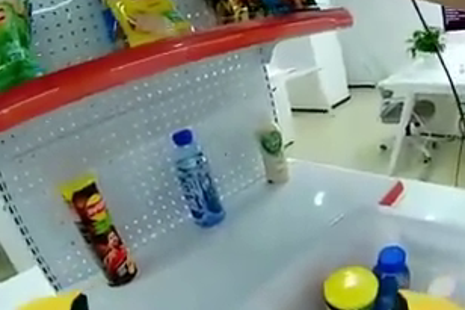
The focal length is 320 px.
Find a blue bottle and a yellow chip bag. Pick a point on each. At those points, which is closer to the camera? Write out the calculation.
Blue bottle: pixel (201, 194), depth ≈ 64.3 cm
Yellow chip bag: pixel (144, 15), depth ≈ 48.0 cm
Compare the depths: 48.0 < 64.3
Closer to the camera: yellow chip bag
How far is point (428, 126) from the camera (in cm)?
258.2
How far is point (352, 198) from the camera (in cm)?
63.3
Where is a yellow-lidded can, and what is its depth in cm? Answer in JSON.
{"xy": [352, 285], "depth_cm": 35.6}
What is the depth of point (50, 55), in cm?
51.8
